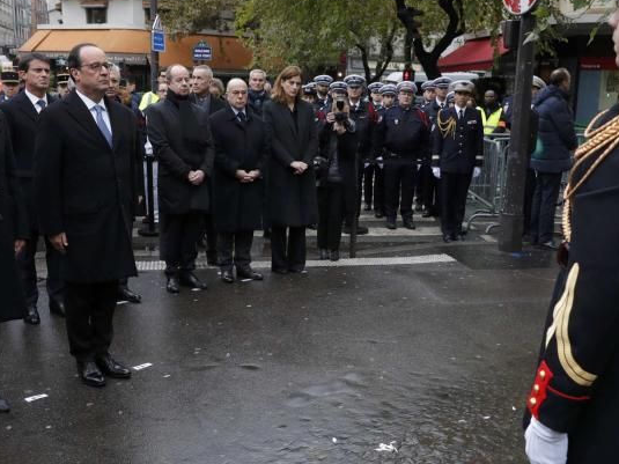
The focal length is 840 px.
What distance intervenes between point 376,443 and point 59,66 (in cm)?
1224

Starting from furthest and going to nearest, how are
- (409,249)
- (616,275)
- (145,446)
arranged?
(409,249)
(145,446)
(616,275)

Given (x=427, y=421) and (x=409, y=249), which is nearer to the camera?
(x=427, y=421)

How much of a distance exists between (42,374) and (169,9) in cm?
3607

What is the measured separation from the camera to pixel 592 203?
209 centimetres

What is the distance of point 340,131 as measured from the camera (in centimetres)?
957

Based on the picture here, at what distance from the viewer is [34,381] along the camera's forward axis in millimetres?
5673

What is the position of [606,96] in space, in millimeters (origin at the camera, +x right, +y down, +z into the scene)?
(9342, -4247, 26316)

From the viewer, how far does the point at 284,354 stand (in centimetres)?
623

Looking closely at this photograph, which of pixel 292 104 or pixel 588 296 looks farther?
pixel 292 104

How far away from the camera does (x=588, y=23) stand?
25.0 m

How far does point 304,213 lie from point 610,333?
269 inches

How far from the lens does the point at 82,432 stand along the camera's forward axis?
191 inches

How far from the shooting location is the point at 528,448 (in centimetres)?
226

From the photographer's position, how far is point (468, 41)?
31.6 meters

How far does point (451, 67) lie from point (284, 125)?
22.6m

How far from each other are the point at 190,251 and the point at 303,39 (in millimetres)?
17650

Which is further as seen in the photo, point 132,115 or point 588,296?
point 132,115

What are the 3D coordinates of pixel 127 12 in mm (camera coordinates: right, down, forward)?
(-10237, -12397, 48216)

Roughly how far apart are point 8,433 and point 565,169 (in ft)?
24.9

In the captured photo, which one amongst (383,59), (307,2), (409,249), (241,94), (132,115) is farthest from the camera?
(383,59)

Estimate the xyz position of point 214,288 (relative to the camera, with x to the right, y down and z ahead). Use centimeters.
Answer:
(-93, 56, 826)

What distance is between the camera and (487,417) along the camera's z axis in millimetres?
5058
